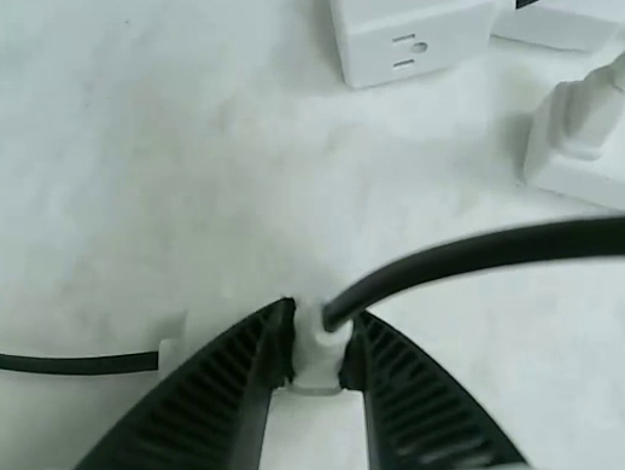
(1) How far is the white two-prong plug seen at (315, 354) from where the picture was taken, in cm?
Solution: Looks like 12.3 centimetres.
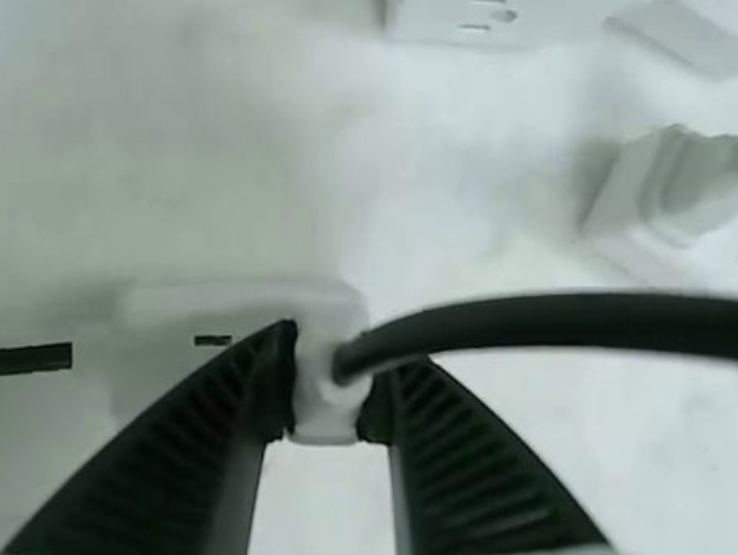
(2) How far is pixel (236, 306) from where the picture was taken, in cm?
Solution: Looks like 15.2 centimetres.
